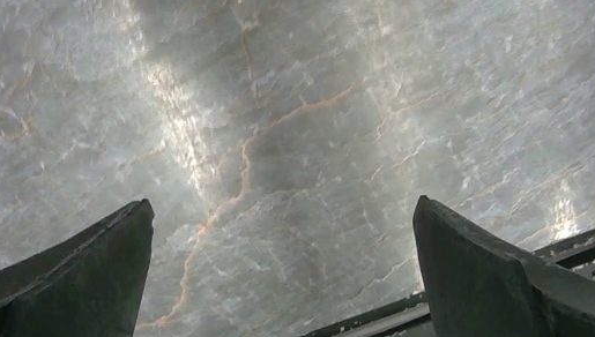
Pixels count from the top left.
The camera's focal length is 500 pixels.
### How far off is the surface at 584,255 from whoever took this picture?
About 42.5 cm.

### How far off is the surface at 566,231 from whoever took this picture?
About 40.9 cm.

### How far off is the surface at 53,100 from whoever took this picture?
About 28.8 cm.

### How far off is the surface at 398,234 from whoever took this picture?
About 37.7 cm.

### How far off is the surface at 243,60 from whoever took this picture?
About 30.0 cm.

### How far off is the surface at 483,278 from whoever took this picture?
About 9.9 cm.

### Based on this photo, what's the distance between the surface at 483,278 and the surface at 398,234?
About 28.2 cm.

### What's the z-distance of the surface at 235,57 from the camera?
About 29.8 cm.

